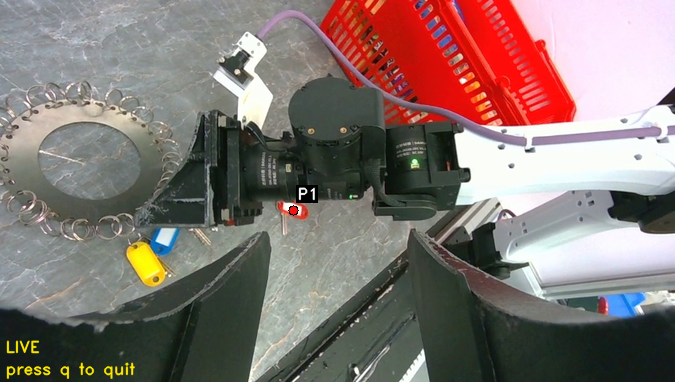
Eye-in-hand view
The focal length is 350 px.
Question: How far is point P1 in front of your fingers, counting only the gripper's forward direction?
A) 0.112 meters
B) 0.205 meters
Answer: B

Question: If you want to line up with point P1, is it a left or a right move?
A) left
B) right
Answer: A

